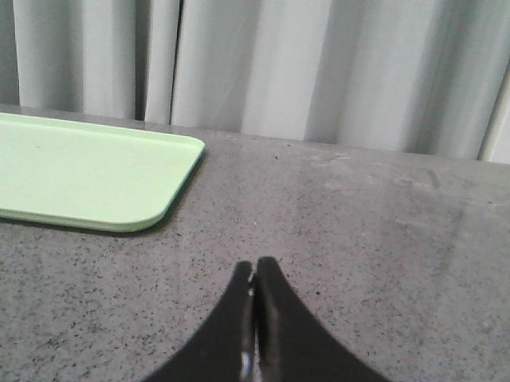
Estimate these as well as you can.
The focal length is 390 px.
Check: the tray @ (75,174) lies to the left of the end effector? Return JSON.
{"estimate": true}
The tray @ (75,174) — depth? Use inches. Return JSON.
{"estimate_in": 16.5}
